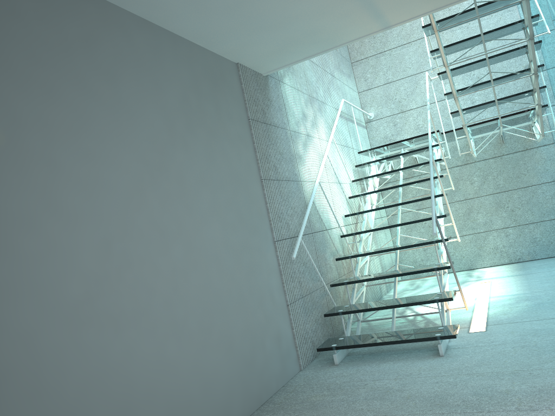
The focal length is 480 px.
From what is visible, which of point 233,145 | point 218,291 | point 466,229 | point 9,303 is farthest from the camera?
point 466,229

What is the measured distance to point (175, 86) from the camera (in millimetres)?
2448

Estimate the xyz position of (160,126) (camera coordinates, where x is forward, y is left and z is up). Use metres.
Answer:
(2.26, 0.55, 0.30)

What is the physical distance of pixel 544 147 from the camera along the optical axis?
527 cm

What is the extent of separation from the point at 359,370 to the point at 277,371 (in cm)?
46

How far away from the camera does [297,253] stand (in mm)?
3292

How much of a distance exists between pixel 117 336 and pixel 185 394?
0.45 meters

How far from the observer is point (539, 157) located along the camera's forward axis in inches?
208

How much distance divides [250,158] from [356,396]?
1490mm

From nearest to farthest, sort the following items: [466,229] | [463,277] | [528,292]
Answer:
[528,292]
[463,277]
[466,229]

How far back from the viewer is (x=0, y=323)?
53.9 inches

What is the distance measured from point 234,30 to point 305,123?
1.50 metres

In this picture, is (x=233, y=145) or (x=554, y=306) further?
(x=554, y=306)

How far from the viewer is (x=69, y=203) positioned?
1.68 meters

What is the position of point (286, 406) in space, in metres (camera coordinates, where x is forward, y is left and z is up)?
(2.39, -0.04, -1.07)

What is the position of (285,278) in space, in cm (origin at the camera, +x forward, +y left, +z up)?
(305, -5, -55)

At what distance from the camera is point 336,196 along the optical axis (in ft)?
14.3

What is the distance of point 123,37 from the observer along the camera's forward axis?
7.10 ft

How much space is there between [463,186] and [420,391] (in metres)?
3.86

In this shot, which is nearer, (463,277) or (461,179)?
(463,277)

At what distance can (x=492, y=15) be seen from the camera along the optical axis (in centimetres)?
549

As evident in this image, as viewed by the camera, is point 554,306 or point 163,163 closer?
point 163,163

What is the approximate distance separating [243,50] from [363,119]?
337 cm
